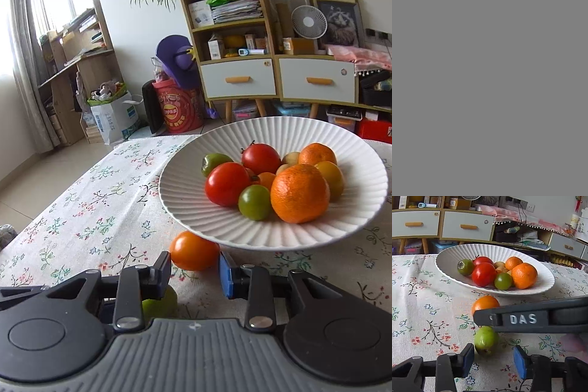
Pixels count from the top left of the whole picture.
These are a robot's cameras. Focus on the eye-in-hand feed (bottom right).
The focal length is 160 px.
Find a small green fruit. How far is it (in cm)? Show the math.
Location: (486, 340)
Edge pixels: (475, 335), (494, 345)
Size in pixels = √((494 - 475)² + (345 - 335)²) = 21 px
True size ≈ 2.2 cm
Depth = focal length · true size / size in pixels = 160 · 2.2 / 21 = 16.8 cm
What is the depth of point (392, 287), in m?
0.23
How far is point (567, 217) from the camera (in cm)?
139.8
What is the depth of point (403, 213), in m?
0.80
